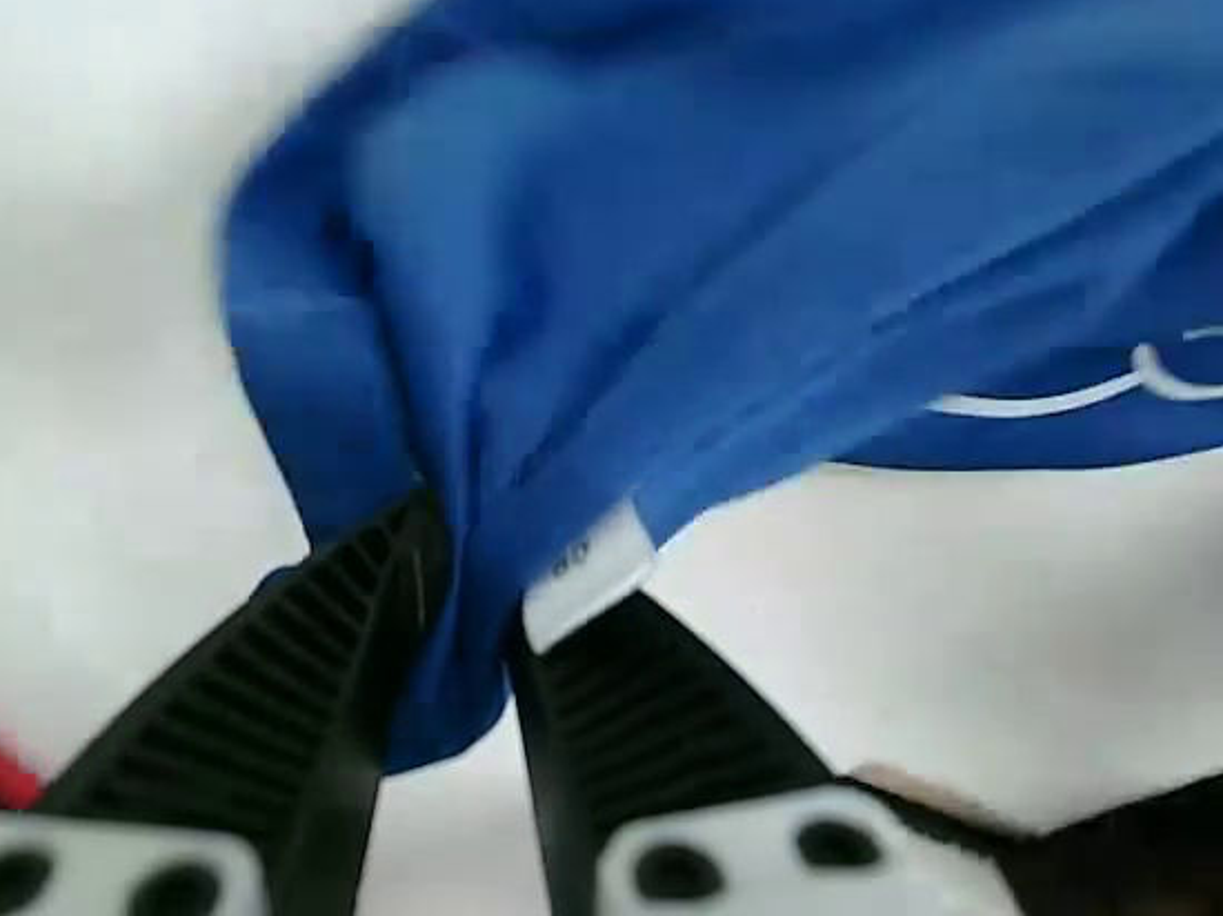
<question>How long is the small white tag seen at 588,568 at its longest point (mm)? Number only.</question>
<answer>18</answer>
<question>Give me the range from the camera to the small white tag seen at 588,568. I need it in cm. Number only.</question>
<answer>10.8</answer>
